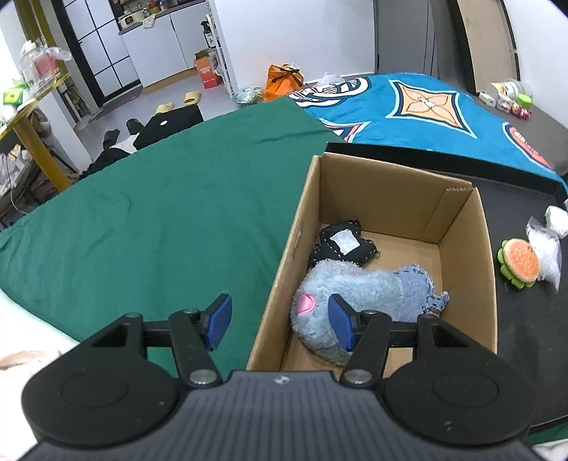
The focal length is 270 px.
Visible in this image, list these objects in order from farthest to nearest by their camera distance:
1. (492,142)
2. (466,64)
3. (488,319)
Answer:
(466,64)
(492,142)
(488,319)

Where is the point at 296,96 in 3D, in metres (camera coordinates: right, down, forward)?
(0.035, -0.299, 0.509)

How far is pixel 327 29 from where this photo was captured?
43.21 inches

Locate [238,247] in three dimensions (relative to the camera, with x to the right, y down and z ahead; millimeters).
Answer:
(-50, 13, 309)

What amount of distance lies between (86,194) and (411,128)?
65.4 cm

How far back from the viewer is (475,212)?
172mm

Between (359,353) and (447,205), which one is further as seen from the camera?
(447,205)

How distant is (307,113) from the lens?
0.458 meters

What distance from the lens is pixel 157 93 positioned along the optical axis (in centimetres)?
195.2

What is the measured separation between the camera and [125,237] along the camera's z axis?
0.358 meters

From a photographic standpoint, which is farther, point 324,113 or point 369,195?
point 324,113

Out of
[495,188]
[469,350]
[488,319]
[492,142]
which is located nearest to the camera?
[469,350]

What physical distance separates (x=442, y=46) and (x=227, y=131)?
62.6cm

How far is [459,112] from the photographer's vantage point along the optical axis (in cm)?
39.6

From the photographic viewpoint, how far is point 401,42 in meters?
1.017

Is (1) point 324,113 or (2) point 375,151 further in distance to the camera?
(1) point 324,113

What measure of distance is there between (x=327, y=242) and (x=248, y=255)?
9.5 cm

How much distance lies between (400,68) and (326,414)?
5.315ft

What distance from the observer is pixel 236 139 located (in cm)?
44.6

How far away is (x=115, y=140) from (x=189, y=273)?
1765mm

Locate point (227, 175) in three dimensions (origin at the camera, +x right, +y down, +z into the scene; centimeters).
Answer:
(-8.2, -9.3, 39.1)

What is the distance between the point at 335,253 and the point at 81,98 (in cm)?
321.9

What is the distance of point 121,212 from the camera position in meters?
0.392
